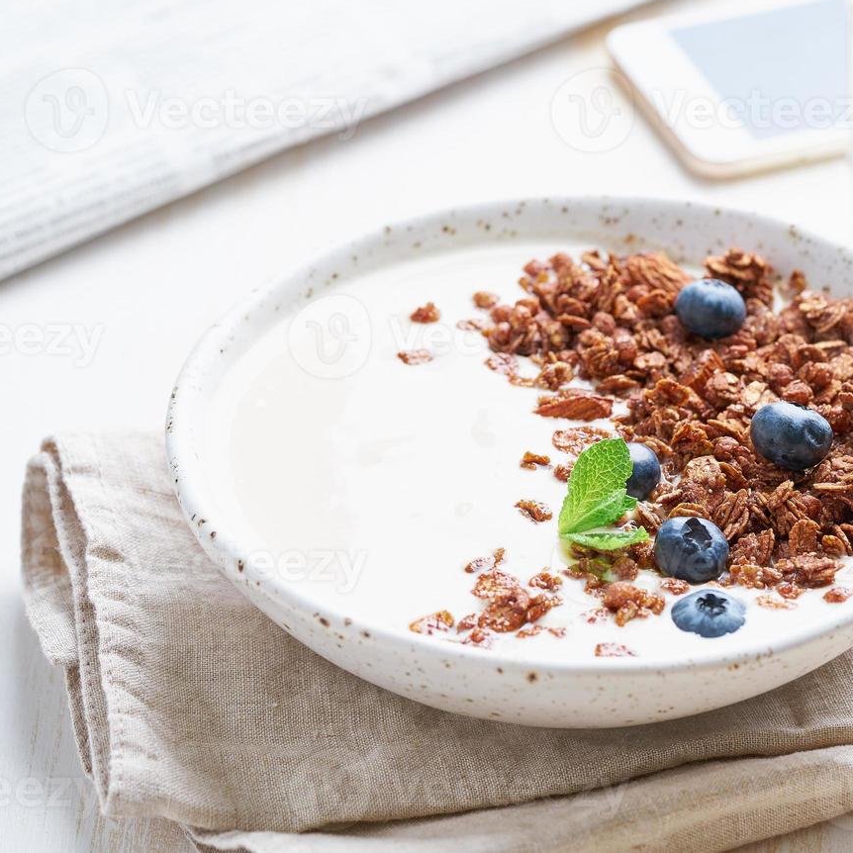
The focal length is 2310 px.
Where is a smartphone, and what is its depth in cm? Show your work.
Position in the image: (743, 85)
Opposite edges: (620, 74), (844, 91)
Size in the image = sqrt((844 - 620)^2 + (91 - 74)^2) = 225 px
Real size ≈ 6.5 cm
Depth = focal length * real size / size in the image = 2310 * 6.5 / 225 = 66.7 cm
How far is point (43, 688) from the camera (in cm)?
49.0
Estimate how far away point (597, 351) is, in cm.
51.2
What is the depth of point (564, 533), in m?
0.459
